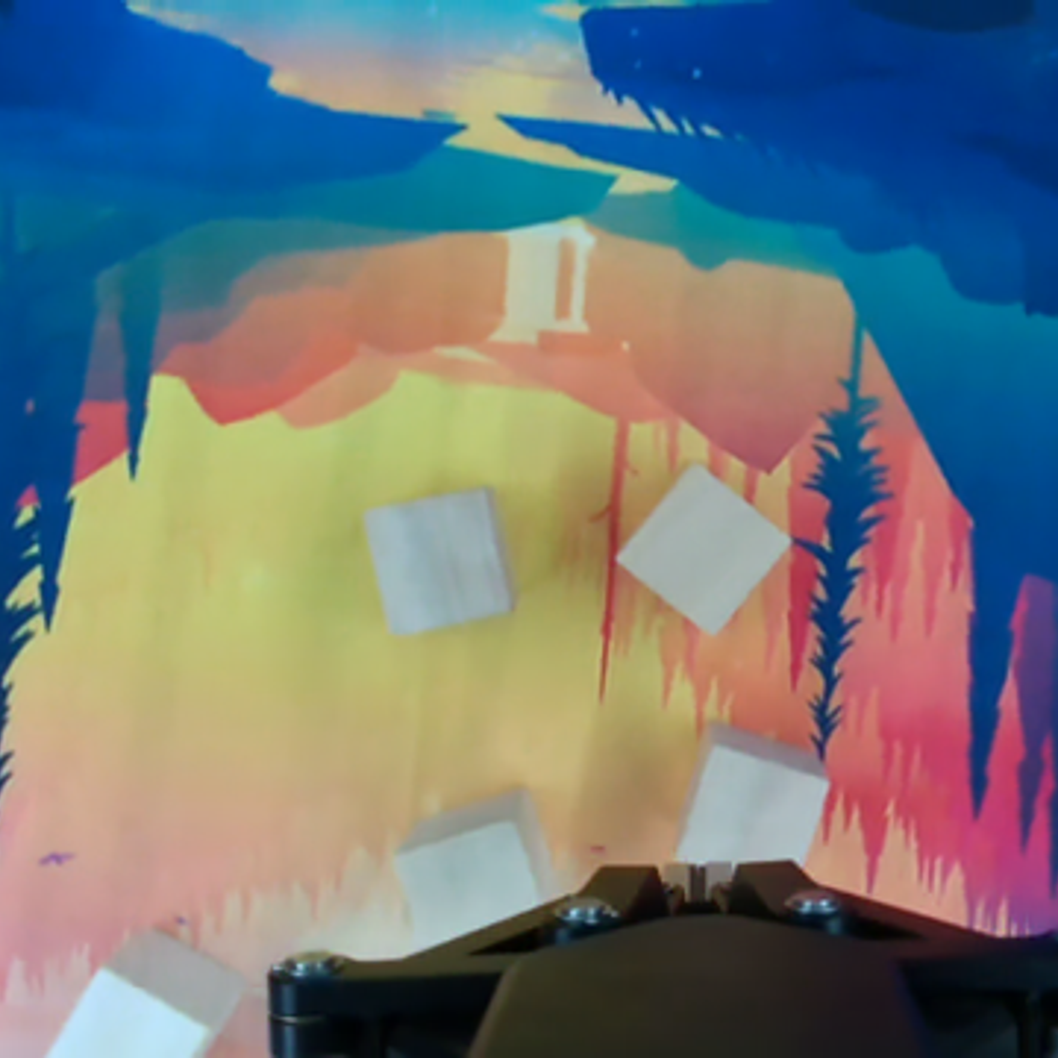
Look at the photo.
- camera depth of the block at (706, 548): 31.4 centimetres
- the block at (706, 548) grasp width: 3.1 centimetres
